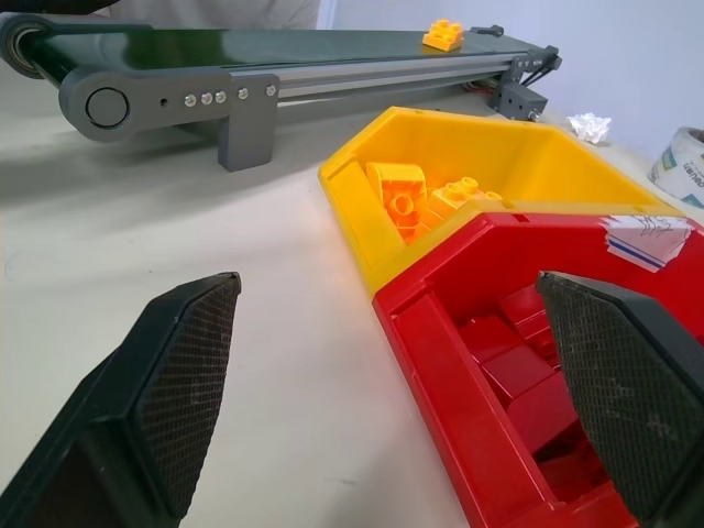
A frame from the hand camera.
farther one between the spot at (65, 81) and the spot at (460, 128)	The spot at (460, 128)
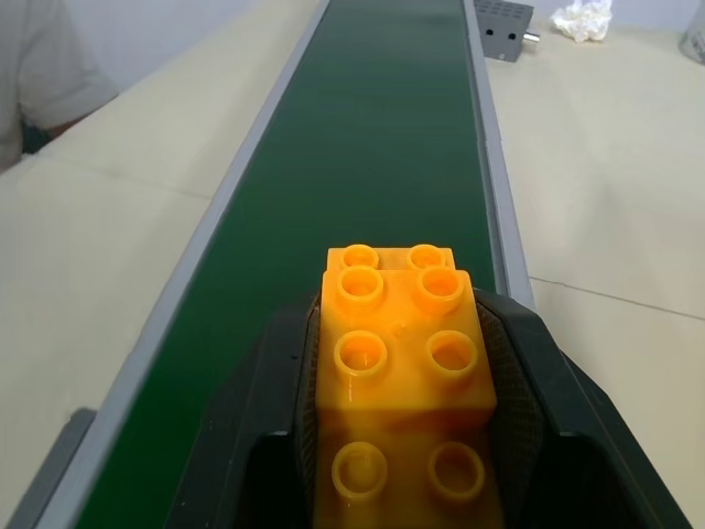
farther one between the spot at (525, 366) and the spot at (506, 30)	The spot at (506, 30)
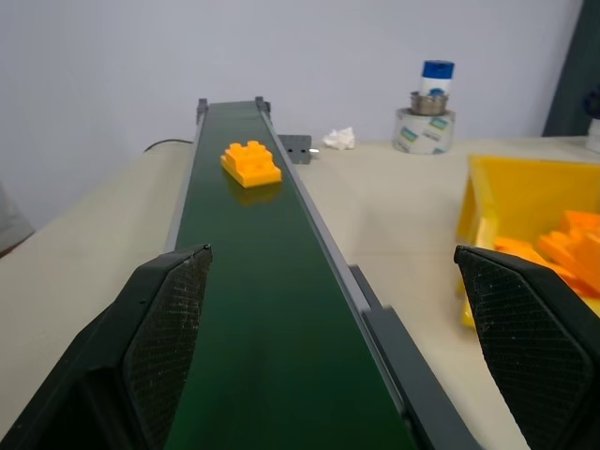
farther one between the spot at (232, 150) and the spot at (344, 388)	The spot at (232, 150)
